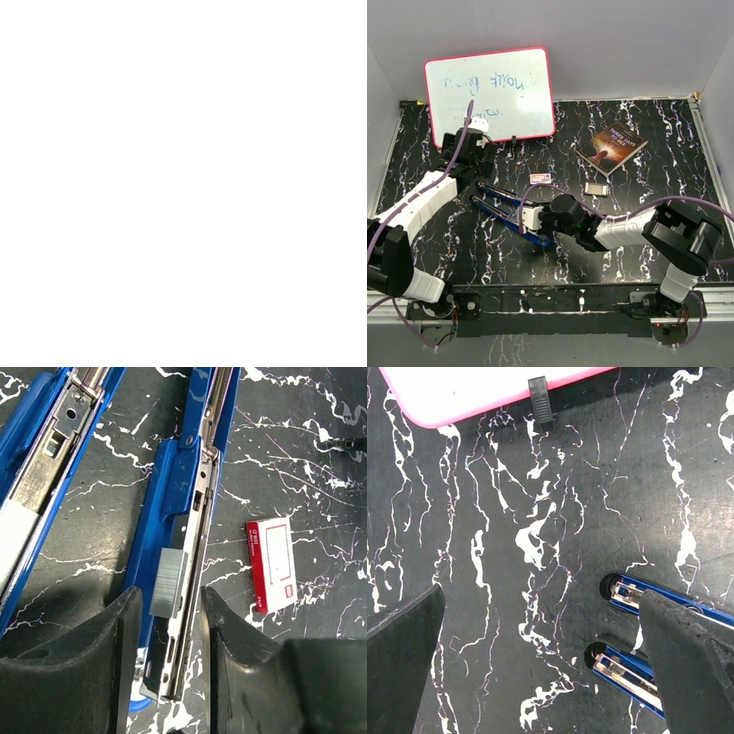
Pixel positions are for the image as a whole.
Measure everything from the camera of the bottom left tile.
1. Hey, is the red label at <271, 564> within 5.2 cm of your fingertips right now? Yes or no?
No.
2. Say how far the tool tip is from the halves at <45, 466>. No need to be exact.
Estimated at 7 cm.
